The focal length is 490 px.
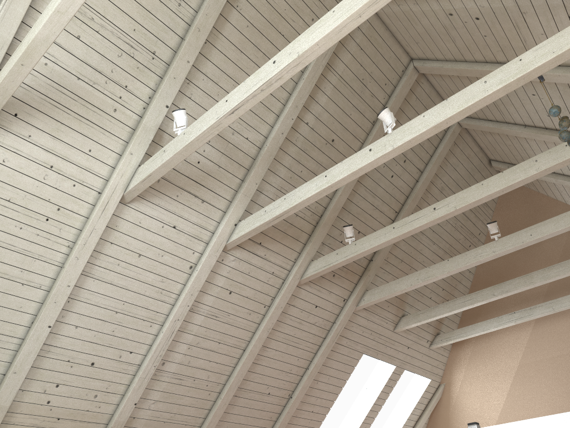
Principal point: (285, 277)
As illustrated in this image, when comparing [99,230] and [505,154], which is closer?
[99,230]

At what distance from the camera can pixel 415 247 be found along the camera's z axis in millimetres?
3544

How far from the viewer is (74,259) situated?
6.95 ft

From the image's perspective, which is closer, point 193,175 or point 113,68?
point 113,68

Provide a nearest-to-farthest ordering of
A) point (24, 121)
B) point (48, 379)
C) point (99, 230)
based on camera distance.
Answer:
1. point (24, 121)
2. point (99, 230)
3. point (48, 379)

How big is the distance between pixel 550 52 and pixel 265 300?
185 cm

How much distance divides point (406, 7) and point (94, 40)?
146 cm

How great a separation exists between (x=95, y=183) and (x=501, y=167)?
9.27 feet

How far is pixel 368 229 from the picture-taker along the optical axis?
3.18 meters

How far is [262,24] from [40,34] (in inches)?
42.6

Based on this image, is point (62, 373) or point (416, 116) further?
point (416, 116)

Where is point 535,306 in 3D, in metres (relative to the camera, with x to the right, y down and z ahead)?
(1.91, 0.22, 3.74)

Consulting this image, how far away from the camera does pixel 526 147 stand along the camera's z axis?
3.14 meters

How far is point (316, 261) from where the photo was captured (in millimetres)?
2910

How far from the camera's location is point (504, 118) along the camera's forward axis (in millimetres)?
2931

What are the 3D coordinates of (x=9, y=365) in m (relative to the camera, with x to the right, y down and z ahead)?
(-1.23, 0.39, 2.18)

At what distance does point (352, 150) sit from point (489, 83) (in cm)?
112

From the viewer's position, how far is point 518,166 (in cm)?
225

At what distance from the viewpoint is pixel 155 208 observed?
2.28 m

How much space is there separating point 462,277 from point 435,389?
1.17 meters

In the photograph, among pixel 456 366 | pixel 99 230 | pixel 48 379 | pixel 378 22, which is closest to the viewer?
pixel 99 230

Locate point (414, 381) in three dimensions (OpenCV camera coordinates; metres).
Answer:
(1.21, 0.97, 4.56)

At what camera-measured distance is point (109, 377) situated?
250 cm
